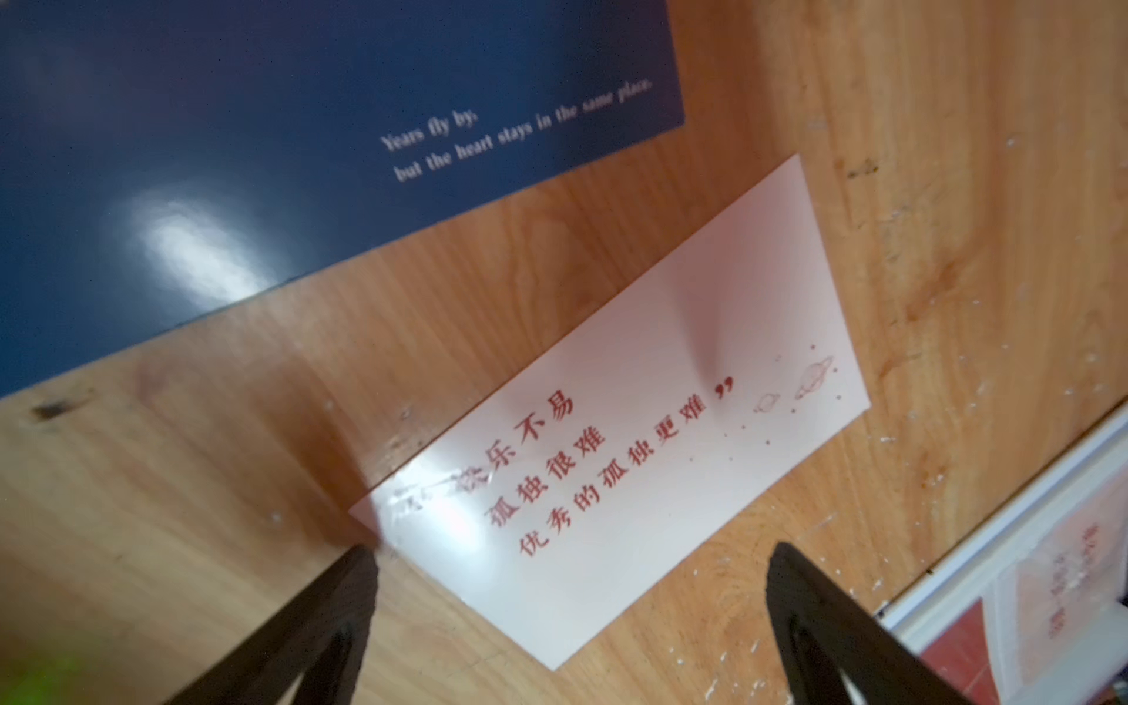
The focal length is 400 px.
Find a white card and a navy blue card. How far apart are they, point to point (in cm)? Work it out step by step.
White card: pixel (608, 459), depth ≈ 11.4 cm
Navy blue card: pixel (229, 143), depth ≈ 6.8 cm
Difference across the image ≈ 9.5 cm
Depth difference = 11.4 - 6.8 = 4.6 cm
Straight-line distance = sqrt(difference across the image^2 + depth difference^2) = sqrt(9.5^2 + 4.6^2) = 10.6 cm
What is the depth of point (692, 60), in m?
0.088
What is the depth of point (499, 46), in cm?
7.6
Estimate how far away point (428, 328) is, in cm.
8.8
